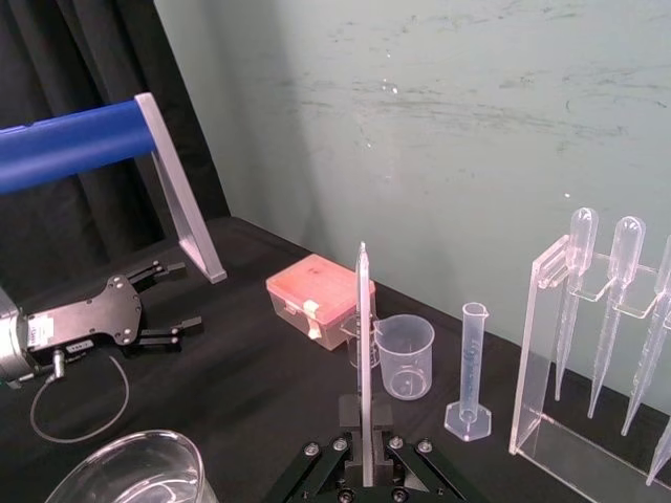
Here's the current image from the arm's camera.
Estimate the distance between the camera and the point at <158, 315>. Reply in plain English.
Depth: 0.594m.

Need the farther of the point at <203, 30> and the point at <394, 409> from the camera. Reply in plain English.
Looks like the point at <203, 30>.

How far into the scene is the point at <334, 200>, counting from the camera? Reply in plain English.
Depth: 1.051m.

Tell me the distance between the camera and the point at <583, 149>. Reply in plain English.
That's 0.554m.

